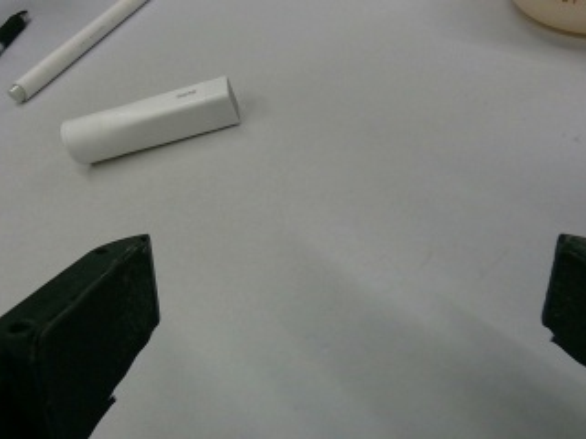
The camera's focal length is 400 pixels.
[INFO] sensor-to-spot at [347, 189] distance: 16.8 centimetres
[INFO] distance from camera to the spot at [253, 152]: 19.6 centimetres
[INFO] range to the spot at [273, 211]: 17.0 centimetres
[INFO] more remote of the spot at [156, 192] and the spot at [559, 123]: the spot at [156, 192]
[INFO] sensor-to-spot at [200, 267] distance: 16.2 centimetres
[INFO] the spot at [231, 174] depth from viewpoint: 19.0 centimetres
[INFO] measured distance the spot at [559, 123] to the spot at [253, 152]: 13.6 centimetres
